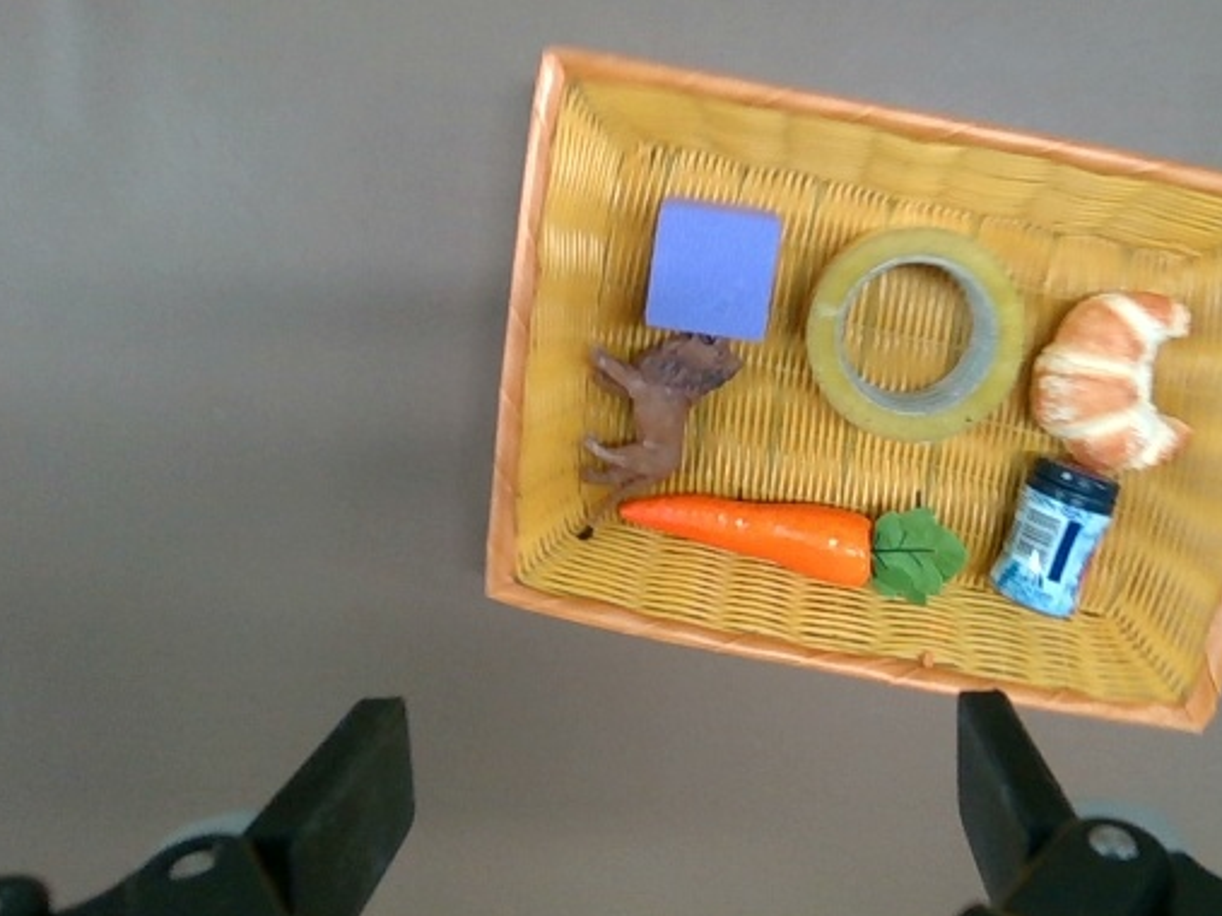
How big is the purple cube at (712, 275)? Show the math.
Physical size ~ 6.2 cm
Edges: (704, 334), (722, 205)
Apparent size = sqrt((722 - 704)**2 + (334 - 205)**2) = 130 px
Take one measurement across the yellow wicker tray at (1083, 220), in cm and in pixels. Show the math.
Physical size ~ 28.2 cm
Edges: (840, 670), (942, 118)
Apparent size = sqrt((942 - 840)**2 + (670 - 118)**2) = 561 px
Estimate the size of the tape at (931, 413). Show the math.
Physical size ~ 11.3 cm
Edges: (806, 335), (1023, 335)
Apparent size = 1023 - 806 = 217 px
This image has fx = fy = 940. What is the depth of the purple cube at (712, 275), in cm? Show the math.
Depth = focal length * physical size / apparent size = 940 * 6.2 / 130 = 44.8 cm
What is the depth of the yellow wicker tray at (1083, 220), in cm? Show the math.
Depth = focal length * physical size / apparent size = 940 * 28.2 / 561 = 47.3 cm
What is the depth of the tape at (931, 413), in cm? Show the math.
Depth = focal length * physical size / apparent size = 940 * 11.3 / 217 = 48.9 cm
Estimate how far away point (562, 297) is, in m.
0.476
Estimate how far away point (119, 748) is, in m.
0.557
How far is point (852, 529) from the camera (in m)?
0.506
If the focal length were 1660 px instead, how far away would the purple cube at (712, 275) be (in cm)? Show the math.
Depth = focal length * physical size / apparent size = 1660 * 6.2 / 130 = 79.2 cm
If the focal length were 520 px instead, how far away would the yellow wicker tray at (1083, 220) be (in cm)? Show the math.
Depth = focal length * physical size / apparent size = 520 * 28.2 / 561 = 26.1 cm
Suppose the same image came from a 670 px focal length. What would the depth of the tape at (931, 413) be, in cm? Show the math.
Depth = focal length * physical size / apparent size = 670 * 11.3 / 217 = 34.9 cm
